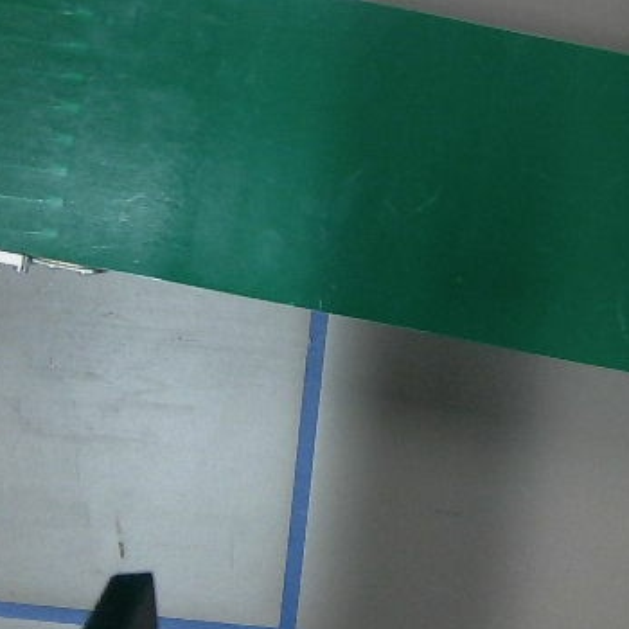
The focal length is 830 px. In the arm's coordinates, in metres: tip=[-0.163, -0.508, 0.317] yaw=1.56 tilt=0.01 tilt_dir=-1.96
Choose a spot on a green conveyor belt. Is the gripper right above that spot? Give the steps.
Green conveyor belt: at (105, 110)
Where the gripper would land: (366, 332)
Offset right in the image: about -0.124 m
Offset up in the image: about 0.118 m
Image right, in the arm's axes = (cos(yaw), sin(yaw)) = (cos(1.56), sin(1.56)) = (0.011, 1.000)
Image up, in the arm's axes = (-sin(yaw), cos(yaw)) = (-1.000, 0.011)
Move = offset right * image right + offset up * image up = -0.124 * (0.011, 1.000) + 0.118 * (-1.000, 0.011) = (-0.119, -0.123) m
Target = tip + move = (-0.163, -0.508) + (-0.119, -0.123) = (-0.282, -0.631) m
Length of the move = sqrt((-0.119)^2 + (-0.123)^2) = 0.171 m
Lined up (within 0.02 m)? 0.171 >= 0.02, so no
